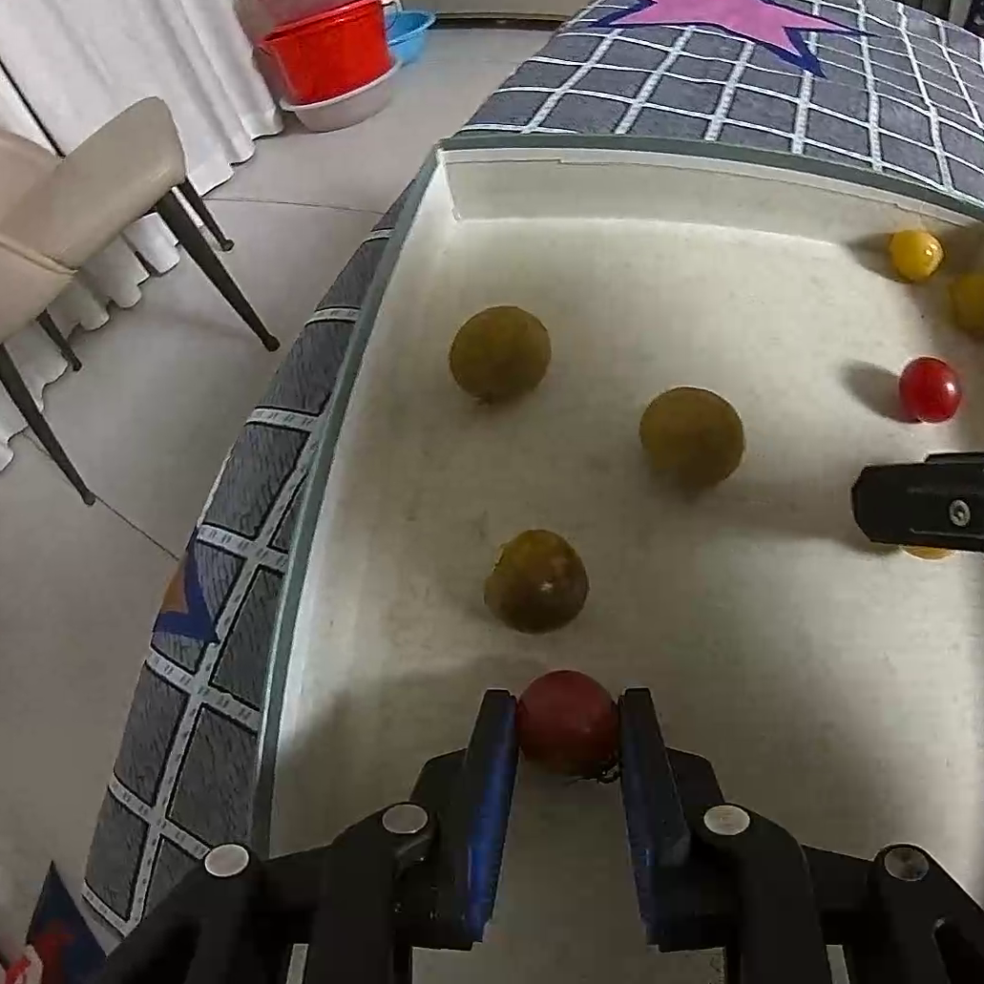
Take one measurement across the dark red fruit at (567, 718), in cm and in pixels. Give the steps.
Real size ≈ 2.2 cm
Edge pixels: (567, 670), (567, 776)
Apparent size = 776 − 670 = 106 px
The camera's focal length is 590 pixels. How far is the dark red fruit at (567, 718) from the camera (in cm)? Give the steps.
Distance = focal length × real size / apparent size = 590 × 2.2 / 106 = 12.2 cm
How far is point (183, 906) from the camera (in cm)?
5.5
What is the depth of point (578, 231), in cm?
18.5
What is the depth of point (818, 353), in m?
0.163
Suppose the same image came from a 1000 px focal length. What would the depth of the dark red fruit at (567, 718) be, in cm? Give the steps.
Distance = focal length × real size / apparent size = 1000 × 2.2 / 106 = 20.8 cm
